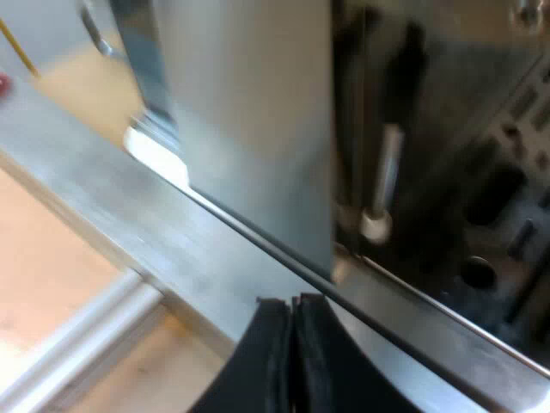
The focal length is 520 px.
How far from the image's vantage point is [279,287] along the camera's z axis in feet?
0.956

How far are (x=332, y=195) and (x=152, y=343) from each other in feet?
0.544

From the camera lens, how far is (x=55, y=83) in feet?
1.601

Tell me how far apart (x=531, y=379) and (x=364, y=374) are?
0.206 m

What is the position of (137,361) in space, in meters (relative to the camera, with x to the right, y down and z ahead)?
(-0.089, 0.088, 0.323)

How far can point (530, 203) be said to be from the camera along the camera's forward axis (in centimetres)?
31.0

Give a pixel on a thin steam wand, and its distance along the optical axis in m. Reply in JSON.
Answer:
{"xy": [384, 184], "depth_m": 0.237}

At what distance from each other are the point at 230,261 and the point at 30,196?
202 mm

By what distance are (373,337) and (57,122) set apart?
276mm

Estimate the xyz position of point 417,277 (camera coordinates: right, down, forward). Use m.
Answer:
(0.074, 0.031, 0.284)

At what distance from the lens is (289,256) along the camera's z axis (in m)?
0.305

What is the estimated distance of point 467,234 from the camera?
0.299m

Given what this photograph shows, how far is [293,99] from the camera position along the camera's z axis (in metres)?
0.210

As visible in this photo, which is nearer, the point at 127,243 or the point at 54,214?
the point at 127,243

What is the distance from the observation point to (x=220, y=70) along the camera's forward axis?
230 mm

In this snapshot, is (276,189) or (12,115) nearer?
(276,189)

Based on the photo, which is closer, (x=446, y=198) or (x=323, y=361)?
(x=323, y=361)

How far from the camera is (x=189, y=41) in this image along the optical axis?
231 mm
